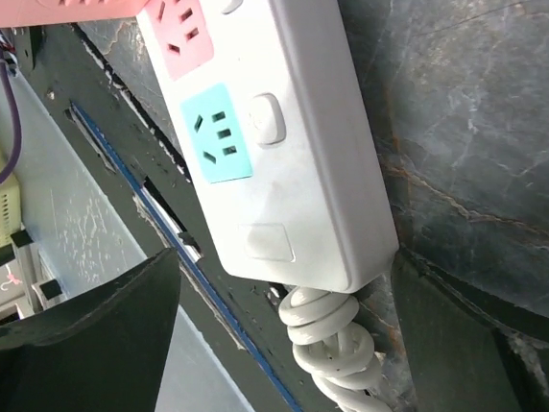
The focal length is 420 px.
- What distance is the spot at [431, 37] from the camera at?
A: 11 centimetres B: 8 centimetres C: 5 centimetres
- A
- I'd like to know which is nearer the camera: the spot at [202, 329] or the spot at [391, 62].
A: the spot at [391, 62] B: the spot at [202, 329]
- A
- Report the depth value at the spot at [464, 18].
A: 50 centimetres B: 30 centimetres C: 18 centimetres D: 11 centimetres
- D
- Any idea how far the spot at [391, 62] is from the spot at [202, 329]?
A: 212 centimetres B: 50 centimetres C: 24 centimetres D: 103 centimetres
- C
